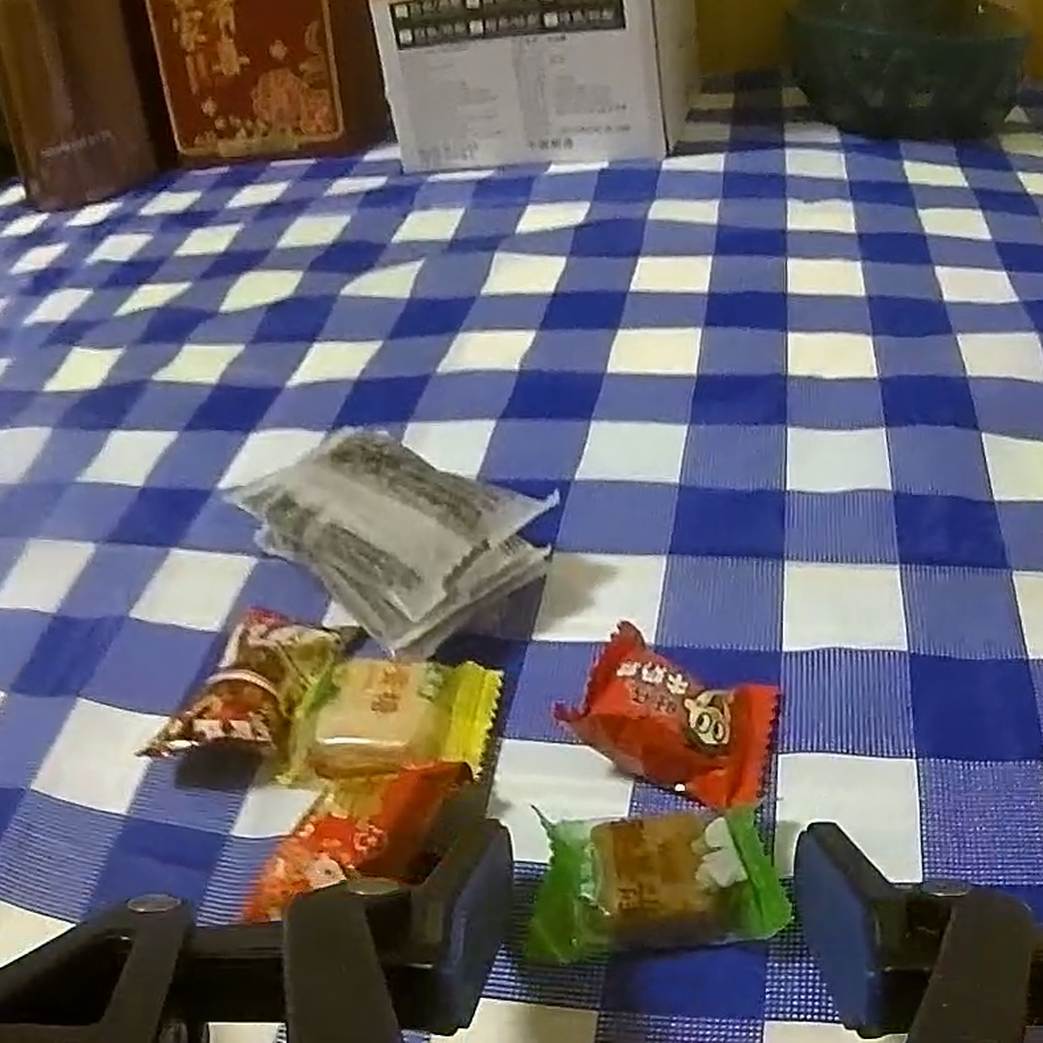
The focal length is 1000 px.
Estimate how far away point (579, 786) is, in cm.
19.4
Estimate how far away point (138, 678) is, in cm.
22.2
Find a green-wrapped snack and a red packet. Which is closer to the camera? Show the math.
Green-wrapped snack: at (664, 877), depth ~ 16.0 cm
Red packet: at (678, 733), depth ~ 18.4 cm
Compare the depths: 16.0 < 18.4
Closer to the camera: green-wrapped snack
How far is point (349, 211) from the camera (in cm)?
41.9
